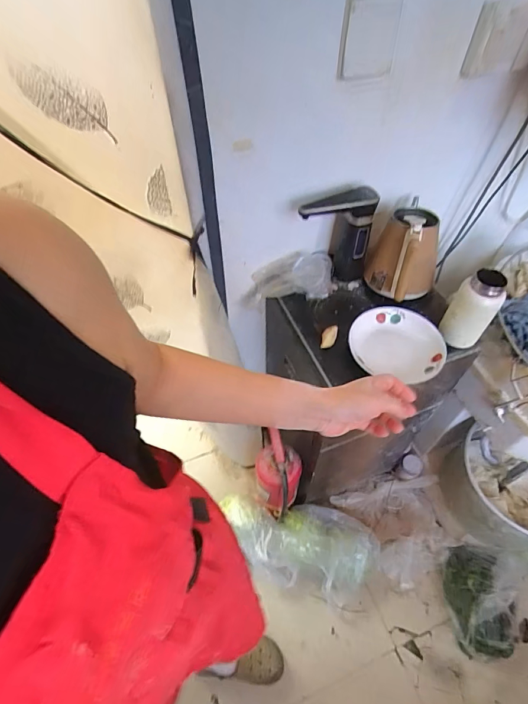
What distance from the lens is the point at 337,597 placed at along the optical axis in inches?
45.37

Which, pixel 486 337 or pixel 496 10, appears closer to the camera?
pixel 496 10

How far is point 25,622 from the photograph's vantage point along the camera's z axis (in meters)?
0.184

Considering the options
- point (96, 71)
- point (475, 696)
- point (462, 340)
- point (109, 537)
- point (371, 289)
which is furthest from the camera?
point (475, 696)

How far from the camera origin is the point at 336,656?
3.503ft

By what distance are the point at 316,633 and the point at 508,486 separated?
72.7cm

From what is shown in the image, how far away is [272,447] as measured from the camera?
0.997 metres

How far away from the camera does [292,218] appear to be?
30.13 inches

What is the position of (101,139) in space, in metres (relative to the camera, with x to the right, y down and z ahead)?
(-0.230, -0.303, 0.569)

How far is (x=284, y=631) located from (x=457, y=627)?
522 mm

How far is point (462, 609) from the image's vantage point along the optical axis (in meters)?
1.085

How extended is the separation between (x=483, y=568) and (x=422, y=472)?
0.320m

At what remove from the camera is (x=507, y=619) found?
993 millimetres

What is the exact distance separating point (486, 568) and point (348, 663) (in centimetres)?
49.6

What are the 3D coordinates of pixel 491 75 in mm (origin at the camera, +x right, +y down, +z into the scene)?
(381, -460, 634)

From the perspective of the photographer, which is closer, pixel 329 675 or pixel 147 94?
pixel 147 94

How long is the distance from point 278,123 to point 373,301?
0.403 meters

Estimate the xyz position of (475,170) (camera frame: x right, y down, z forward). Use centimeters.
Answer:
(46.3, -39.5, 82.3)

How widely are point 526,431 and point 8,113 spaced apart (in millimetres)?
1077

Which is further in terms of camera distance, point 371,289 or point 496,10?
point 371,289

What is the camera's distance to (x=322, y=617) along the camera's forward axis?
3.697 ft

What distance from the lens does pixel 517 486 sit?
1.073m

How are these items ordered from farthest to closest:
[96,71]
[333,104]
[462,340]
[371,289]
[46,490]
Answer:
[371,289]
[462,340]
[333,104]
[96,71]
[46,490]
